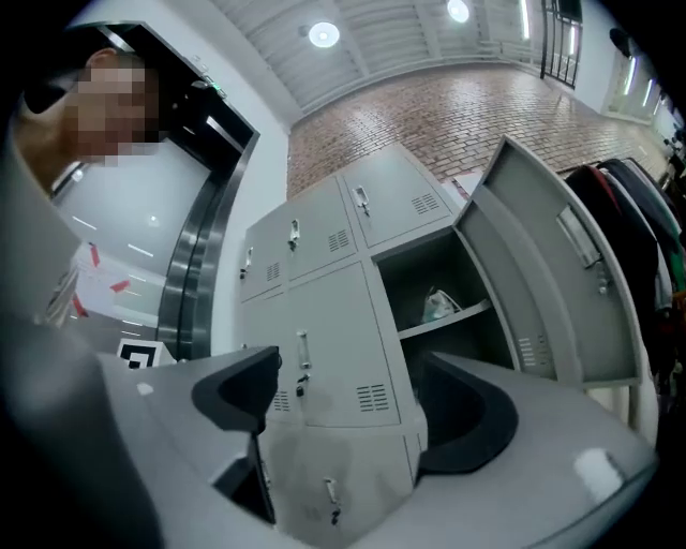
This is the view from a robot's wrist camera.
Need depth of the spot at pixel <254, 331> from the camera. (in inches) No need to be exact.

21 in.

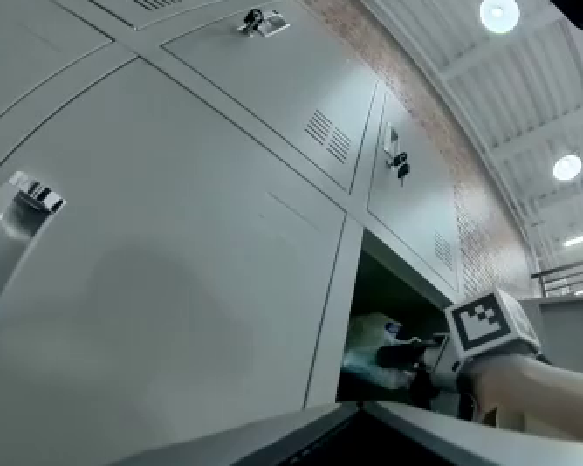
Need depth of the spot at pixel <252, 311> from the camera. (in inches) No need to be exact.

7 in.

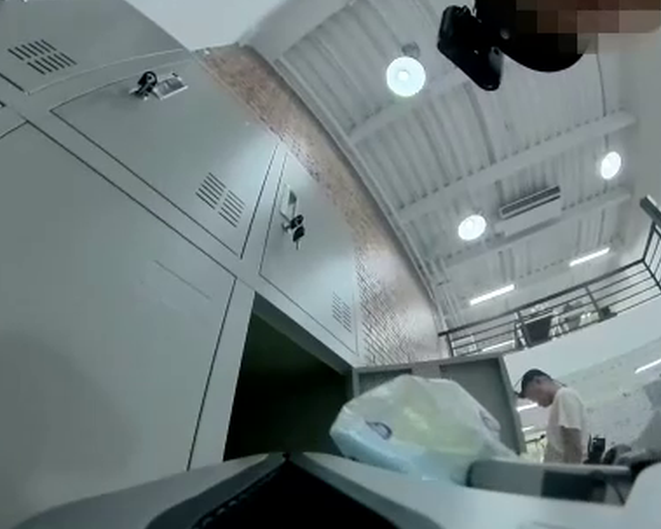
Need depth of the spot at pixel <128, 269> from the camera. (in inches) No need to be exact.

7 in.

